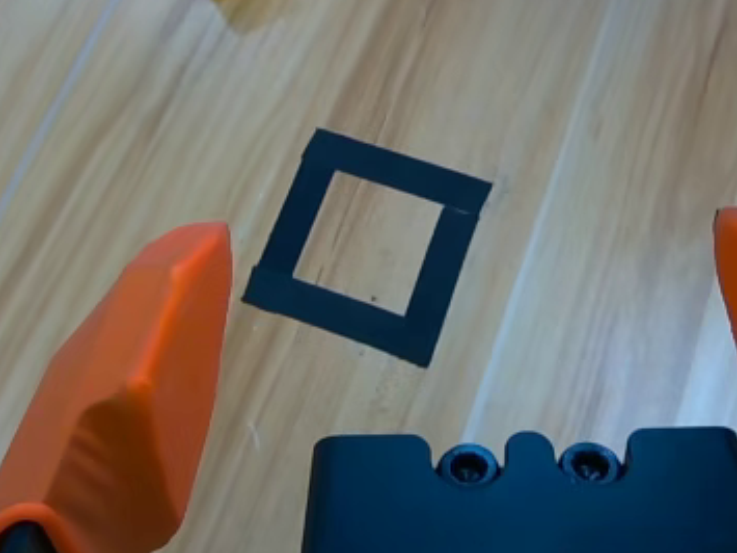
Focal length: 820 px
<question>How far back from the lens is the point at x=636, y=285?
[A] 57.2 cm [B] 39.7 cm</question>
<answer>[B]</answer>
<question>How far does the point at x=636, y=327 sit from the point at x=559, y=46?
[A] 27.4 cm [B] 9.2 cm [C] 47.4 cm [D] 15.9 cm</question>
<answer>[D]</answer>
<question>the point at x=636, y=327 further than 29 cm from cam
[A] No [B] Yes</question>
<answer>[B]</answer>
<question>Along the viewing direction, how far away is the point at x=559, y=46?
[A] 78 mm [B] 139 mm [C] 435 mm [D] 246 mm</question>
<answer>[C]</answer>
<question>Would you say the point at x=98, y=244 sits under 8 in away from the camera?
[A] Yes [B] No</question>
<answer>[B]</answer>
